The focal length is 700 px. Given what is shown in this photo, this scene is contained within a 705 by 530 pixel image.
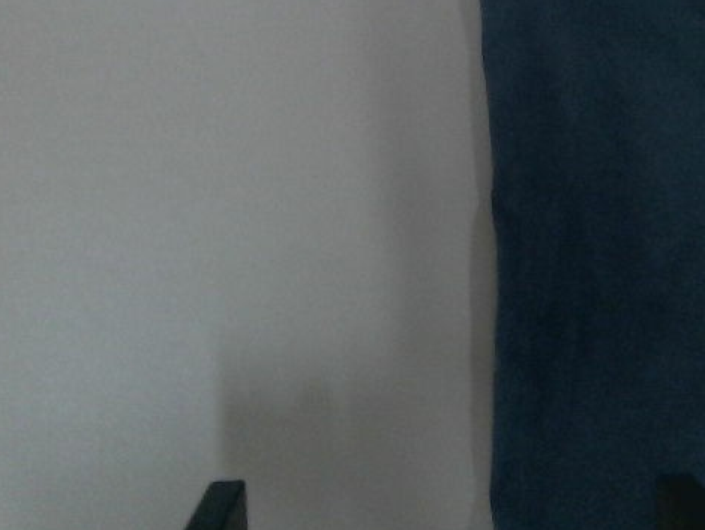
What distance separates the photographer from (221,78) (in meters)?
0.246

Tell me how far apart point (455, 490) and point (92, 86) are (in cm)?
18.8

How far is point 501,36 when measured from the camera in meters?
0.253

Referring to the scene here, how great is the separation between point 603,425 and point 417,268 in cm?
8.6

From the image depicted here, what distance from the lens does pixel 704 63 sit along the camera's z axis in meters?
0.251

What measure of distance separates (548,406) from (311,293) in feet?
0.304

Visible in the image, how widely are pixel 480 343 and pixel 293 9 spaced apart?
0.137 m

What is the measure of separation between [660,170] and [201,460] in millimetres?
191

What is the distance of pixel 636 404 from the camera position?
0.805 feet

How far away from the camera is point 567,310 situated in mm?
248

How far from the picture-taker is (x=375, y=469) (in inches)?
9.64

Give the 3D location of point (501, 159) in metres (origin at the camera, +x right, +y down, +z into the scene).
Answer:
(0.055, -0.038, 0.251)

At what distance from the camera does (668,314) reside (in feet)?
0.808

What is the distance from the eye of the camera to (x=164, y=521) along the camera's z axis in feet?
0.785

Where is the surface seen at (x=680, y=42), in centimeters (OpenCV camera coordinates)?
(12.2, -8.3, 25.1)

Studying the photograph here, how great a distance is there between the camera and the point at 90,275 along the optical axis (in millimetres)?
242

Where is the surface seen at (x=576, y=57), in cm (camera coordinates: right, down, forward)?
(8.2, -7.6, 25.0)

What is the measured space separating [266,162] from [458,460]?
12.5 centimetres
